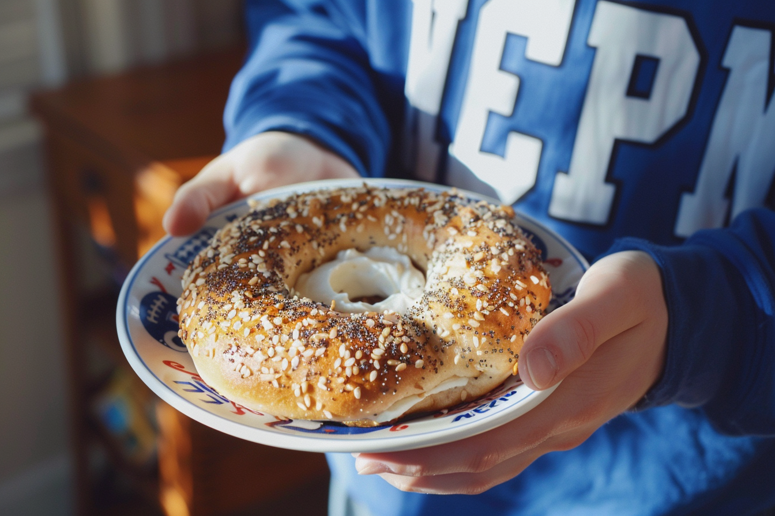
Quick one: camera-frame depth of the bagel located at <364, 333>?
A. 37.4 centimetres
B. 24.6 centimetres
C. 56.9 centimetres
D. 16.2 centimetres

A.

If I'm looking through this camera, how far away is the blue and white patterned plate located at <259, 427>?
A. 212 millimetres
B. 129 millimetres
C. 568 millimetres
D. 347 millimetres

D.

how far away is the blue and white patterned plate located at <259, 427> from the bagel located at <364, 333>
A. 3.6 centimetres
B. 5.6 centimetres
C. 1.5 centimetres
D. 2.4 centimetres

B.

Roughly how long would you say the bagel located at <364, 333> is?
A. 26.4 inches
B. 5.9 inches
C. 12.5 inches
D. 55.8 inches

B.

